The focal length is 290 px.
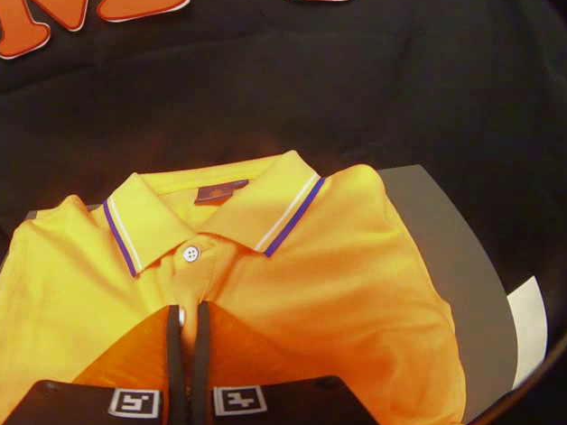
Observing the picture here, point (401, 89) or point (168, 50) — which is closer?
point (168, 50)

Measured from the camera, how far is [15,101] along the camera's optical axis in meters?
0.37

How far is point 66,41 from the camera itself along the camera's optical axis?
32.8 centimetres

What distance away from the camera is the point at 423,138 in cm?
78.5

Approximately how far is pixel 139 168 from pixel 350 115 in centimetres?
53.2

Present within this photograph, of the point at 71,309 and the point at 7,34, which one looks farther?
the point at 7,34

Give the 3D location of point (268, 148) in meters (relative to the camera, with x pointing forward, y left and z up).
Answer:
(0.671, 0.031, 0.171)

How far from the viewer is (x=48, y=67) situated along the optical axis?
35.0 cm

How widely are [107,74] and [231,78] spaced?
24.8cm

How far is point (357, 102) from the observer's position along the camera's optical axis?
2.083 feet

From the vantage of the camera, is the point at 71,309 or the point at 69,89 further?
the point at 69,89

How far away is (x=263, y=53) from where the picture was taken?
0.49 metres

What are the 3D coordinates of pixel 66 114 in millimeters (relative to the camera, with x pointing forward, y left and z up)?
(445, 437, 236)

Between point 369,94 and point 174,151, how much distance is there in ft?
1.62

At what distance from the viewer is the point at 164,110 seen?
20.61 inches

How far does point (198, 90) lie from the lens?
0.51 m

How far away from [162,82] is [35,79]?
27.4 centimetres
